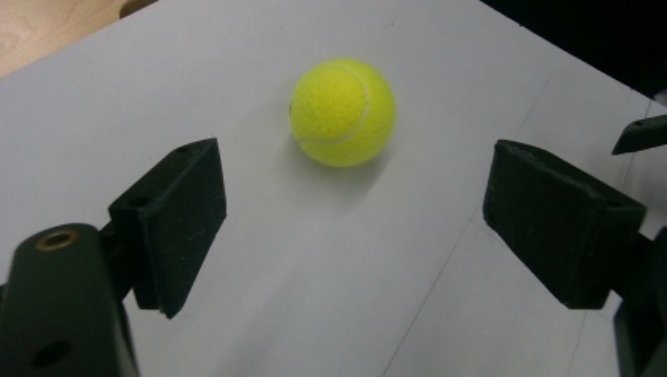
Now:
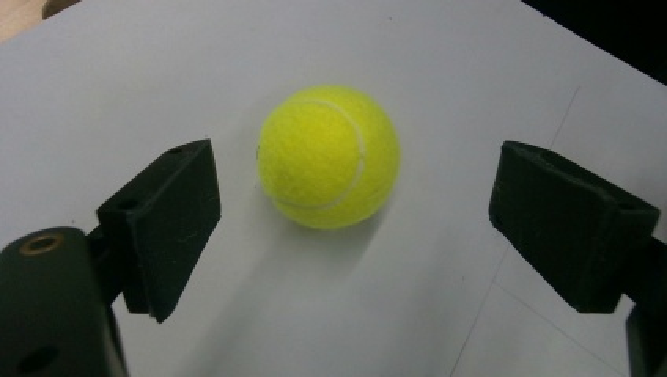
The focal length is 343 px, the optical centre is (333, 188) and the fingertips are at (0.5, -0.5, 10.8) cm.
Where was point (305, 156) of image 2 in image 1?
[327, 101]
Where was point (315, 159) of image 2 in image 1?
[334, 103]
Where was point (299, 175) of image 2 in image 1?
[323, 115]
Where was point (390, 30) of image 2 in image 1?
[393, 31]
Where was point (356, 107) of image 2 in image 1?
[363, 70]
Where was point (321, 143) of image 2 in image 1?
[339, 93]
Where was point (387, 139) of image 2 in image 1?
[386, 94]
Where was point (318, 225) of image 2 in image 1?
[332, 161]
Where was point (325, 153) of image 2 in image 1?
[341, 99]
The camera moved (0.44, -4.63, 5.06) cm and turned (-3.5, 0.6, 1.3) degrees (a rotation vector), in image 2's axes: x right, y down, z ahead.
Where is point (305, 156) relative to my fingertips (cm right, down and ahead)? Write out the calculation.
Match in image 1: (327, 101)
Lens distortion: small
Without the rotation = (327, 101) rotated by (3.5, -0.6, -1.3) degrees = (321, 78)
Disparity in y = 78 - 156 = -78 px
Pixels from centre = 78 - 188 = -110 px
Depth = (focal length × move down - pixels from centre × move ahead) / disparity = (343 × (-4.63) - (-110) × 5.06) / (-78) = (-1588.09 - (-556.6)) / (-78) = -1031.49 / (-78) = 13.2 cm
Right of the camera = (x - centre x) × depth / focal length = (305 - 333) × 13.2 / 343 = -1.1 cm
Down from the camera = (y - centre y) × depth / focal length = (156 - 188) × 13.2 / 343 = -1.2 cm
Offset = (right, down, depth) - fingertips = (-1.1, -1.2, 13.2) - (0.5, -0.5, 10.8) = (-1.6, -0.7, 2.4) cm
Between the fingers? no
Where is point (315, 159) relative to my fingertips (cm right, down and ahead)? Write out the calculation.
Match in image 1: (334, 103)
Lens distortion: small
Without the rotation = (334, 103) rotated by (3.5, -0.6, -1.3) degrees = (328, 80)
Disparity in y = 80 - 159 = -79 px
Pixels from centre = 80 - 188 = -108 px
Depth = (focal length × move down - pixels from centre × move ahead) / disparity = (343 × (-4.63) - (-108) × 5.06) / (-79) = (-1588.09 - (-546.48)) / (-79) = -1041.61 / (-79) = 13.2 cm
Right of the camera = (x - centre x) × depth / focal length = (315 - 333) × 13.2 / 343 = -0.7 cm
Down from the camera = (y - centre y) × depth / focal length = (159 - 188) × 13.2 / 343 = -1.1 cm
Offset = (right, down, depth) - fingertips = (-0.7, -1.1, 13.2) - (0.5, -0.5, 10.8) = (-1.2, -0.6, 2.4) cm
Between the fingers? no
